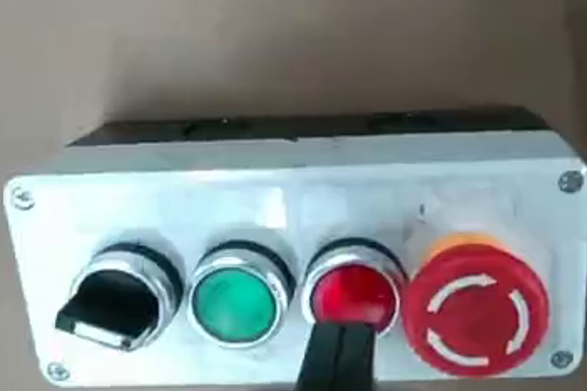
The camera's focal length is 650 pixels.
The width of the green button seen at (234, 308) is twenty-three millimetres.
